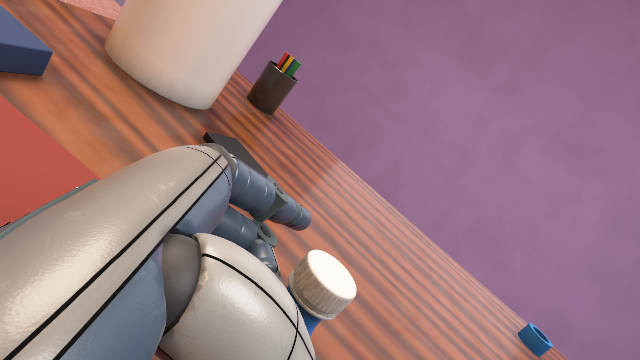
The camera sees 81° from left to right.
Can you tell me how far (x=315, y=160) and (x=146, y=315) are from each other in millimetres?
714

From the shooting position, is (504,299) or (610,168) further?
(504,299)

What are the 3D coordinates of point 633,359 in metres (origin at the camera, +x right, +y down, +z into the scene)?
(2.409, 1.379, 2.859)

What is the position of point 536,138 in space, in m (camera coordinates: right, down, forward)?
(1.688, -0.324, 2.902)

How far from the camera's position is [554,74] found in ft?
9.244

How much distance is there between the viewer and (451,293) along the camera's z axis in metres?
0.657

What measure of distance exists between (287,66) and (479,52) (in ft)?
8.726

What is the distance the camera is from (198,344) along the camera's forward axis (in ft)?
0.249

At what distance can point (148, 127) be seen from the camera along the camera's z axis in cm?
43.2

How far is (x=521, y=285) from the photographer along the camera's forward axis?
3.052 metres

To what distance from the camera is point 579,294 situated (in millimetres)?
2926

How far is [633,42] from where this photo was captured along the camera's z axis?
104.15 inches

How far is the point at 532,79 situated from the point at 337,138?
1.621m

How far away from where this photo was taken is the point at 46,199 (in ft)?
0.753

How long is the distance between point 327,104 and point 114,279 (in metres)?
3.413

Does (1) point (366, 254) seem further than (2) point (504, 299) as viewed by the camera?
No

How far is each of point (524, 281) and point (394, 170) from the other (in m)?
1.386

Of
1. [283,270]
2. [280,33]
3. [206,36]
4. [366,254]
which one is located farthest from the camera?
[280,33]

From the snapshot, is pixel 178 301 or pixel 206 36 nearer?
pixel 178 301

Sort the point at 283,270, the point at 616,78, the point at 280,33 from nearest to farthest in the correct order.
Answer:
the point at 283,270, the point at 616,78, the point at 280,33

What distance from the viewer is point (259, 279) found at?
8.5 cm

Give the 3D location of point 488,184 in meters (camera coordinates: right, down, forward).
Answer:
(1.380, 0.037, 3.047)

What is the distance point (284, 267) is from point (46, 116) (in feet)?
0.845
